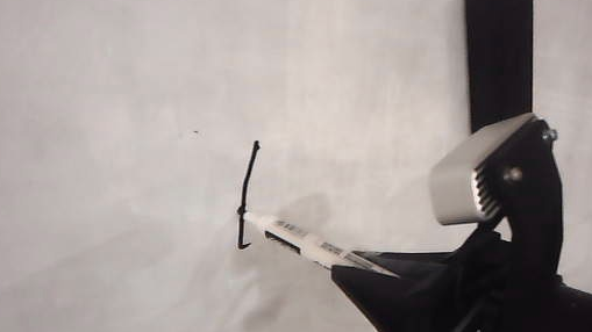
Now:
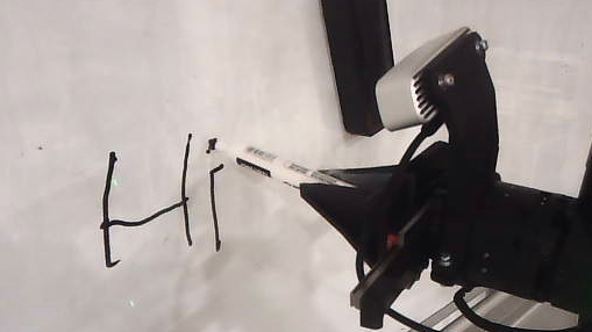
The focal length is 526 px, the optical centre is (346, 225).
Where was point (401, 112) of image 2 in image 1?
moved
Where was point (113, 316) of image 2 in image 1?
[236, 297]
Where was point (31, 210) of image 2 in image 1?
[180, 190]
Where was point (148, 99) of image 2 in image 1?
[291, 92]
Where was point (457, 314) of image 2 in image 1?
out of view
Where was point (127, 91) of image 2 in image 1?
[274, 83]
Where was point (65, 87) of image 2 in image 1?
[222, 76]
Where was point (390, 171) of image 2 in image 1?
moved
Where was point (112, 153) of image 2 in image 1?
[254, 142]
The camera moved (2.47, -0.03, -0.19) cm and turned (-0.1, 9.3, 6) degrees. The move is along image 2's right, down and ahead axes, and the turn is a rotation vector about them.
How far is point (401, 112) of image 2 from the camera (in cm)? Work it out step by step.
Match in image 1: it moved, so can't triangulate
Estimated depth: about 23.9 cm
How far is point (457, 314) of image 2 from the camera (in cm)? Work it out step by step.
Match in image 1: out of view, so can't triangulate
Estimated depth: about 74.4 cm
